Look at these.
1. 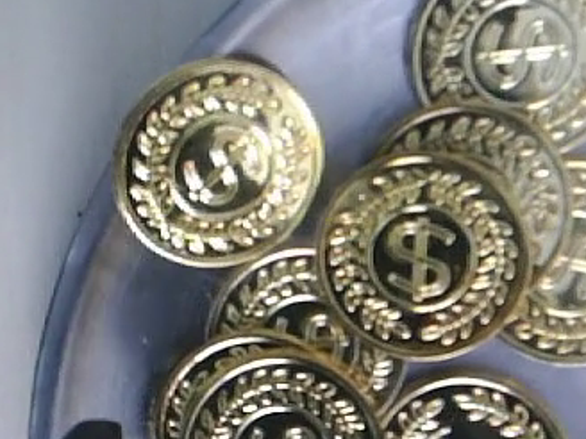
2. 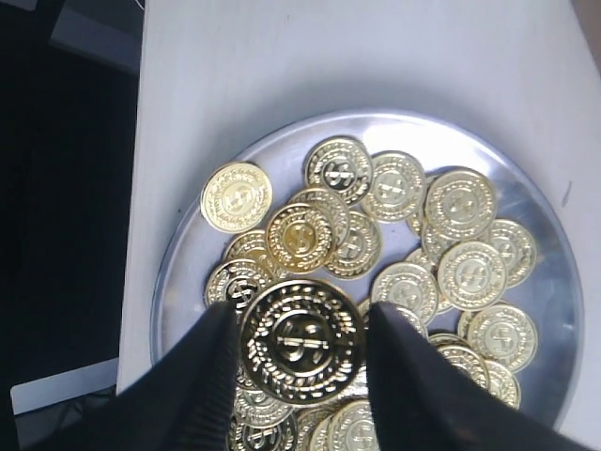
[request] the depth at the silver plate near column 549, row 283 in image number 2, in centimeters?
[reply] About 23.0 cm
